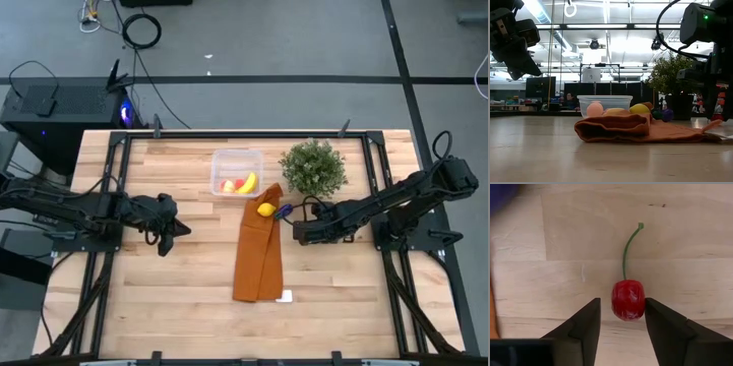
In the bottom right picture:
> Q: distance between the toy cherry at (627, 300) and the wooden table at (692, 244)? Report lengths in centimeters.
About 6.0cm, straight-line.
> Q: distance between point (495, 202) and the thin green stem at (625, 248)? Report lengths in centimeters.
About 9.2cm, straight-line.
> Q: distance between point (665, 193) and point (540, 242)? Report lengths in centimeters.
About 9.7cm, straight-line.
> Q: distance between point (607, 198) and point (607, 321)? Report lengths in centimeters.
About 9.1cm, straight-line.
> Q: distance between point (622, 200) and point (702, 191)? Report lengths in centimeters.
About 5.1cm, straight-line.
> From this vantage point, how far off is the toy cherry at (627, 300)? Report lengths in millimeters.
It's roughly 98mm from the lens.
